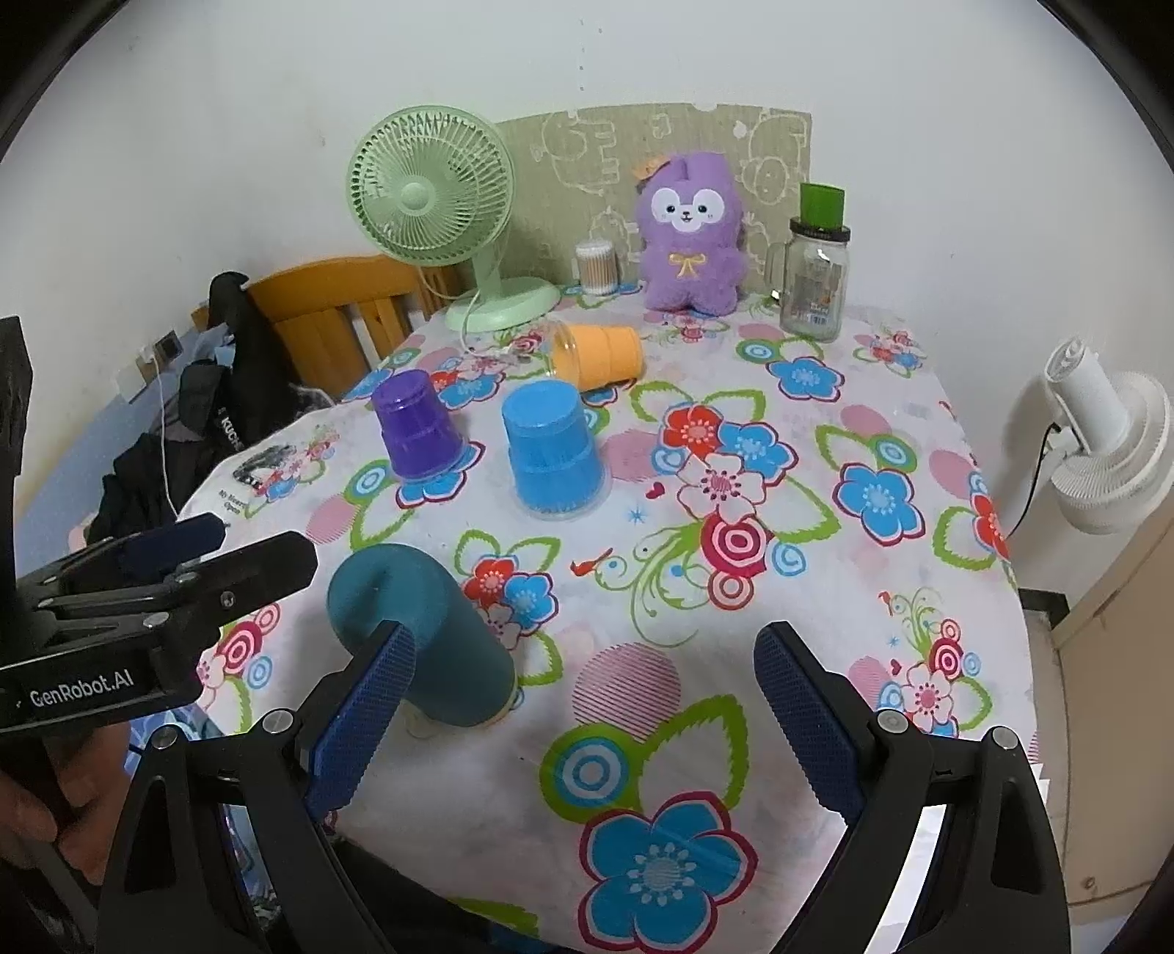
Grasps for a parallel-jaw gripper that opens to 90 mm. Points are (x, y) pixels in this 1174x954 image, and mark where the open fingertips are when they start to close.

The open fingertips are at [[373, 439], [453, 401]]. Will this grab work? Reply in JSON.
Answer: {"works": true}

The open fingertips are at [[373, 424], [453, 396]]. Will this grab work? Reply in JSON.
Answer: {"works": true}

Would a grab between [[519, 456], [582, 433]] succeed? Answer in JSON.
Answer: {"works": false, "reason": "too_narrow"}

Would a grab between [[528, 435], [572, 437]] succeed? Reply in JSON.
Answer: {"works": false, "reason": "too_narrow"}

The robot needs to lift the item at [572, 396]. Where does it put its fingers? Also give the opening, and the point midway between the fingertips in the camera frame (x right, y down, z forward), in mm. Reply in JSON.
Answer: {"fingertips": [[495, 452], [605, 427]], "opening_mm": 76, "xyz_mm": [-23, -43, 306]}

